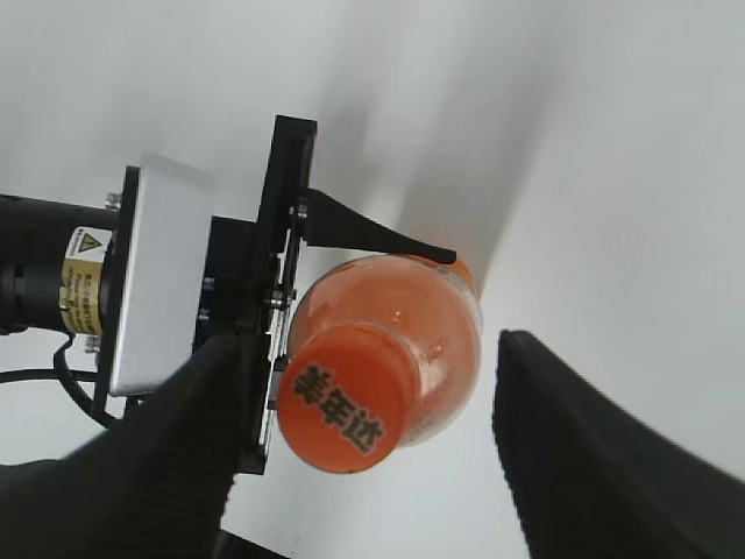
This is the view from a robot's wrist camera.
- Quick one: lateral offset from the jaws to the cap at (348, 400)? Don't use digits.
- Four millimetres to the left.
